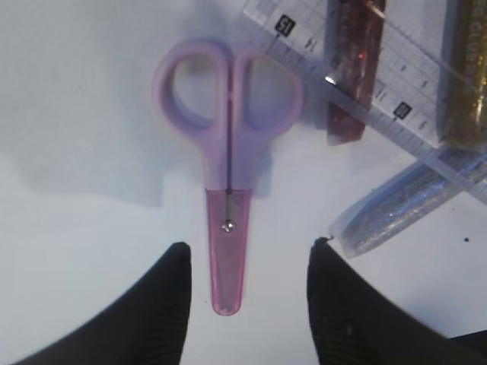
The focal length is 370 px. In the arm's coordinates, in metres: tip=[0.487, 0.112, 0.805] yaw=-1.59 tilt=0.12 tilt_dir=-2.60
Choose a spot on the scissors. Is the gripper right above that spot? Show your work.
Scissors: pixel (228, 167)
Where the gripper would land: (244, 208)
Offset right in the image: about -0.006 m
Offset up in the image: about 0.018 m
Image right, in the arm's axes = (cos(yaw), sin(yaw)) = (cos(-1.59), sin(-1.59)) = (-0.019, -1.000)
Image up, in the arm's axes = (-sin(yaw), cos(yaw)) = (1.000, -0.019)
Move = offset right * image right + offset up * image up = -0.006 * (-0.019, -1.000) + 0.018 * (1.000, -0.019) = (0.018, 0.006) m
New position = tip + move = (0.487, 0.112) + (0.018, 0.006) = (0.505, 0.118) m
Distance to move = sqrt(0.018^2 + 0.006^2) = 0.019 m
Lined up (within 0.02 m)? 0.019 < 0.02, so yes
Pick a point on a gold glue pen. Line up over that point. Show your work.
Gold glue pen: pixel (468, 68)
Where the gripper would land: (244, 208)
Offset right in the image: about 0.076 m
Offset up in the image: about 0.056 m
Image right, in the arm's axes = (cos(yaw), sin(yaw)) = (cos(-1.59), sin(-1.59)) = (-0.019, -1.000)
Image up, in the arm's axes = (-sin(yaw), cos(yaw)) = (1.000, -0.019)
Move = offset right * image right + offset up * image up = 0.076 * (-0.019, -1.000) + 0.056 * (1.000, -0.019) = (0.055, -0.077) m
New position = tip + move = (0.487, 0.112) + (0.055, -0.077) = (0.542, 0.035) m
Distance to move = sqrt(0.055^2 + (-0.077)^2) = 0.095 m
Lined up already (within 0.02 m)? 0.095 >= 0.02, so no
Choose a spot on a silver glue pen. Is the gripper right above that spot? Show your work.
Silver glue pen: pixel (411, 209)
Where the gripper would land: (244, 208)
Offset right in the image: about 0.067 m
Offset up in the image: about 0.001 m
Image right, in the arm's axes = (cos(yaw), sin(yaw)) = (cos(-1.59), sin(-1.59)) = (-0.019, -1.000)
Image up, in the arm's axes = (-sin(yaw), cos(yaw)) = (1.000, -0.019)
Move = offset right * image right + offset up * image up = 0.067 * (-0.019, -1.000) + 0.001 * (1.000, -0.019) = (0.000, -0.067) m
New position = tip + move = (0.487, 0.112) + (0.000, -0.067) = (0.487, 0.045) m
Distance to move = sqrt(0.000^2 + (-0.067)^2) = 0.067 m
Lined up (within 0.02 m)? 0.067 >= 0.02, so no
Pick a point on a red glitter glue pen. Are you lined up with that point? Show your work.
Red glitter glue pen: pixel (354, 68)
Where the gripper would land: (244, 208)
Offset right in the image: about 0.035 m
Offset up in the image: about 0.058 m
Image right, in the arm's axes = (cos(yaw), sin(yaw)) = (cos(-1.59), sin(-1.59)) = (-0.019, -1.000)
Image up, in the arm's axes = (-sin(yaw), cos(yaw)) = (1.000, -0.019)
Move = offset right * image right + offset up * image up = 0.035 * (-0.019, -1.000) + 0.058 * (1.000, -0.019) = (0.057, -0.036) m
New position = tip + move = (0.487, 0.112) + (0.057, -0.036) = (0.544, 0.076) m
Distance to move = sqrt(0.057^2 + (-0.036)^2) = 0.067 m
Lined up (within 0.02 m)? 0.067 >= 0.02, so no
